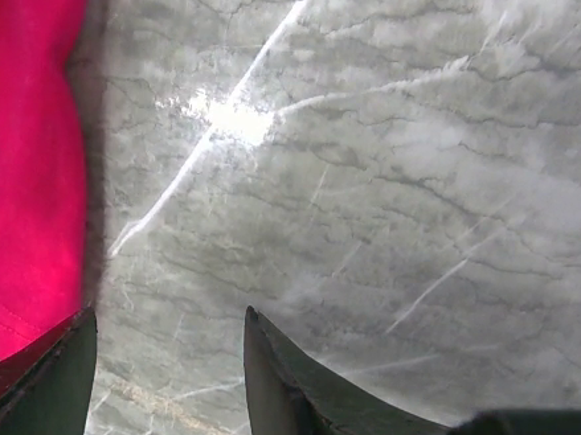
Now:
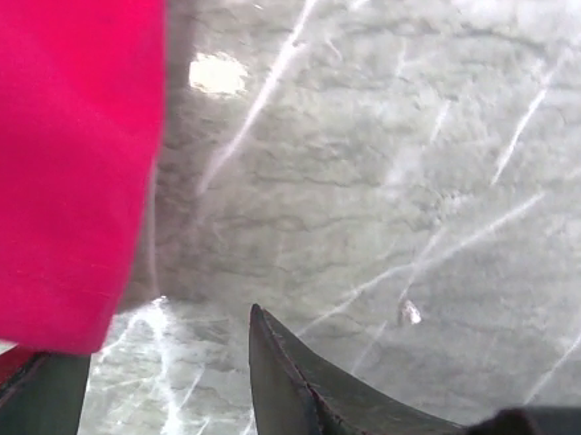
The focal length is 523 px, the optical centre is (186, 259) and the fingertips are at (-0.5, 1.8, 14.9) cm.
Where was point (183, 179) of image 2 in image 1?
[97, 238]
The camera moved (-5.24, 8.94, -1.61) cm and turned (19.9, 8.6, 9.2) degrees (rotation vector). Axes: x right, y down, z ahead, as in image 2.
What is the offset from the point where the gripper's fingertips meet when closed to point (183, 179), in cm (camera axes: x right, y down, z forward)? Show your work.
Same point in image 1: (97, 238)
Lens distortion: small
Without the rotation = (97, 238) rotated by (-19.9, -8.6, -9.2) degrees = (19, 451)
Parallax in y = 451 - 179 = 272 px
Pixels from centre = 451 - 259 = 192 px
Depth = (focal length * move down - pixels from centre * move ahead) / parallax = (523 * 8.94 - 192 * (-1.61)) / 272 = (4675.62 - (-309.12)) / 272 = 4984.74 / 272 = 18.3 cm
Right of the camera = (x - centre x) * depth / focal length = (183 - 186) * 18.3 / 523 = -0.1 cm
Down from the camera = (y - centre y) * depth / focal length = (179 - 259) * 18.3 / 523 = -2.8 cm
From the fingertips = (right, down, depth) - fingertips = (-0.1, -2.8, 18.3) - (-0.5, 1.8, 14.9) = (0.4, -4.6, 3.4) cm
Between the fingers? no
